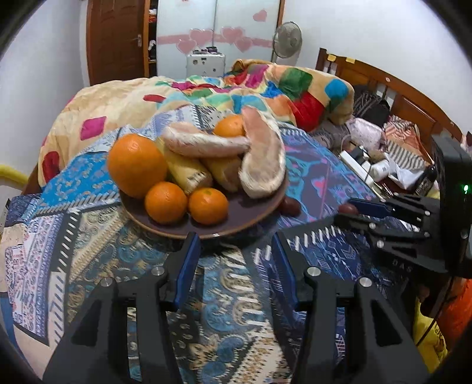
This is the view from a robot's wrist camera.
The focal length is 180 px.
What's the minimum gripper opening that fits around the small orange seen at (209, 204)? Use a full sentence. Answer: A grasp on the small orange seen at (209, 204) requires a jaw opening of about 3.3 centimeters.
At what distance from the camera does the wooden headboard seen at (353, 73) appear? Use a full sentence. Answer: From the look of it, the wooden headboard seen at (353, 73) is 97.8 centimeters from the camera.
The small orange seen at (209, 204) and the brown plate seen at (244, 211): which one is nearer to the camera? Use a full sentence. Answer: Of the small orange seen at (209, 204) and the brown plate seen at (244, 211), the lower depth value goes to the small orange.
